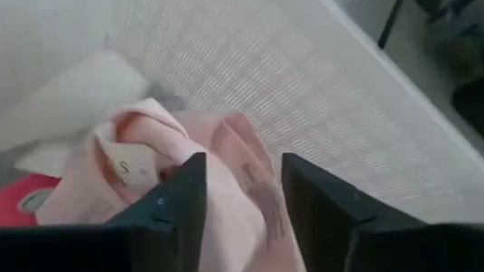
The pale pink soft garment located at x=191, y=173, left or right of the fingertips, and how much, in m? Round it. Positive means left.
+0.02

